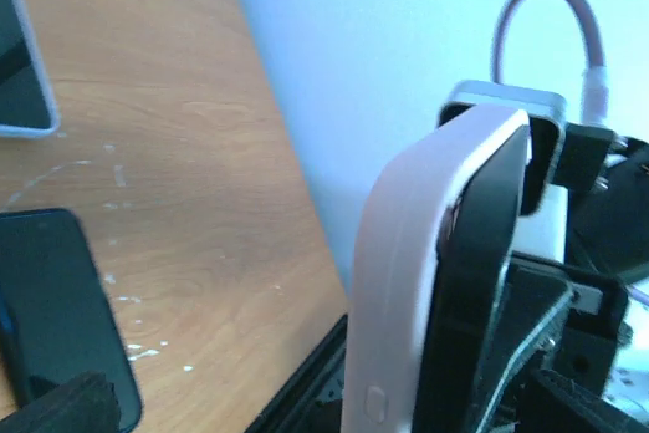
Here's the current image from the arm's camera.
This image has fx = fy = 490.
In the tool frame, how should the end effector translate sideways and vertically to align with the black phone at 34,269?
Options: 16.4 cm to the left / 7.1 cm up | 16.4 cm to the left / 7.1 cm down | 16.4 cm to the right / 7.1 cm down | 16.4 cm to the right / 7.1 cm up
16.4 cm to the left / 7.1 cm down
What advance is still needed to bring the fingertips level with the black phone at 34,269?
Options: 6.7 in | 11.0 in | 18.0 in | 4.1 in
6.7 in
